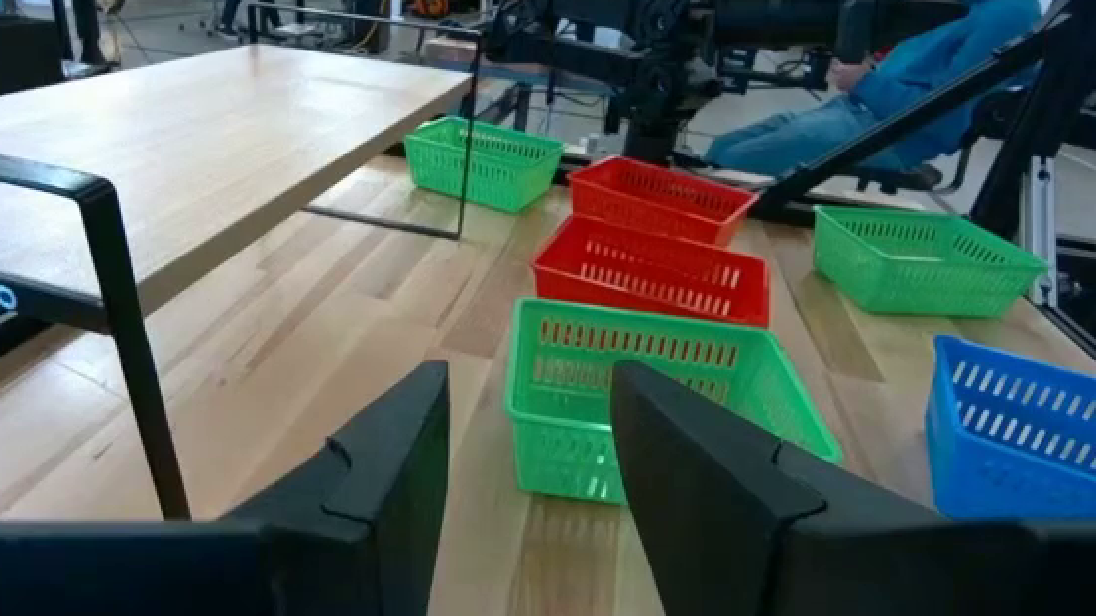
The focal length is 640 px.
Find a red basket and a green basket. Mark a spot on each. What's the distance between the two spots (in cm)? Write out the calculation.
Red basket: at (607, 199), depth ~ 58.2 cm
Green basket: at (916, 264), depth ~ 51.0 cm
Difference across the image ~ 24.3 cm
Depth difference = 58.2 - 51.0 = 7.2 cm
Distance = sqrt(difference across the image**2 + depth difference**2) = sqrt(24.3**2 + 7.2**2) = 25.3 cm
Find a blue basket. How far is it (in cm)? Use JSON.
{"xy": [1017, 410], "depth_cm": 38.0}
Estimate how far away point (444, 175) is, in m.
0.674
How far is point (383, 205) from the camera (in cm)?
63.9
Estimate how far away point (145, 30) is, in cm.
383.3
